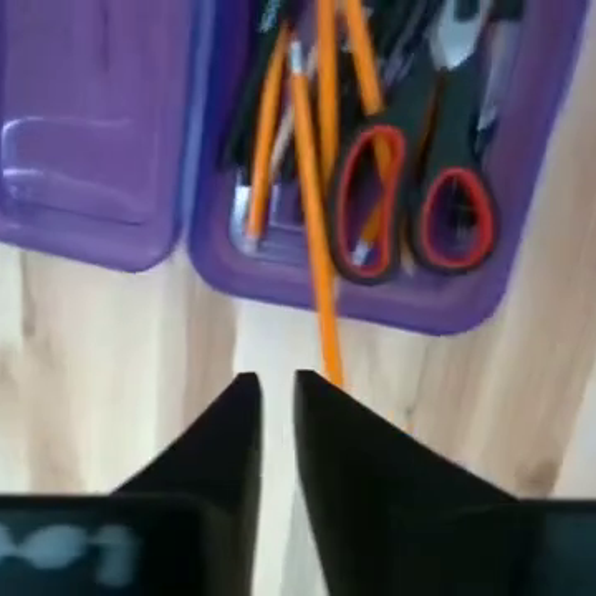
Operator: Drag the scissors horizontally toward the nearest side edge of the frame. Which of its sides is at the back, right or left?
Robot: left
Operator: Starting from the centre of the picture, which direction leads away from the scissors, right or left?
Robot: left
